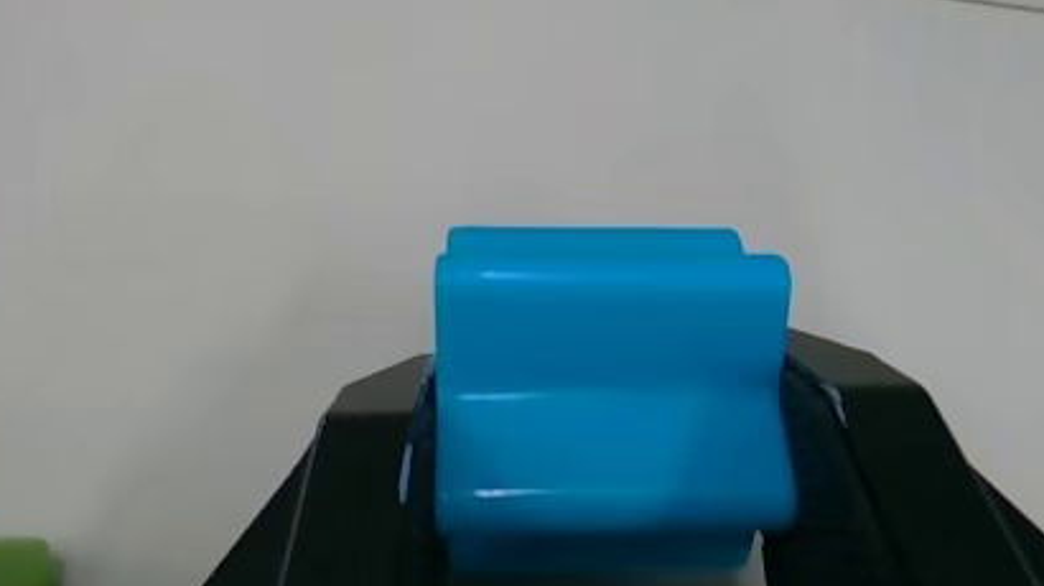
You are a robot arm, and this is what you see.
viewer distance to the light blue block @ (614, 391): 85 mm
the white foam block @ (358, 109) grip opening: not in view
